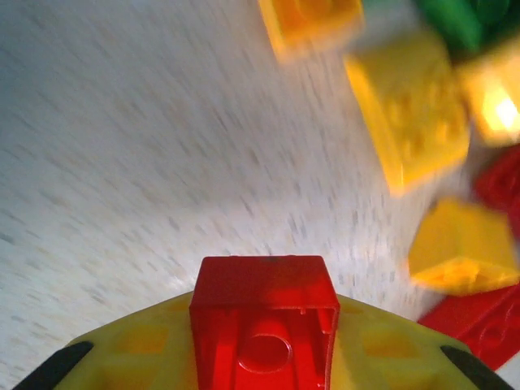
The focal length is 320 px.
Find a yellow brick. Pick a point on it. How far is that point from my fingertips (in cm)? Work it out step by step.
Where the fingertips would meet: pixel (264, 310), depth ≈ 9.3 cm
Yellow brick: pixel (403, 83), depth ≈ 12.2 cm
Ahead = object depth - fingertip depth = 12.2 - 9.3 = 2.9 cm
Right of the fingertips ≈ 5.5 cm
Down from the fingertips ≈ -7.8 cm
Total distance = √(ahead² + right² + down²) = √(2.9² + 5.5² + (-7.8)²) = 10.0 cm
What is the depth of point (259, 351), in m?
0.072
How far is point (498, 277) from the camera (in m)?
0.139
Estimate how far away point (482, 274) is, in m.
0.139
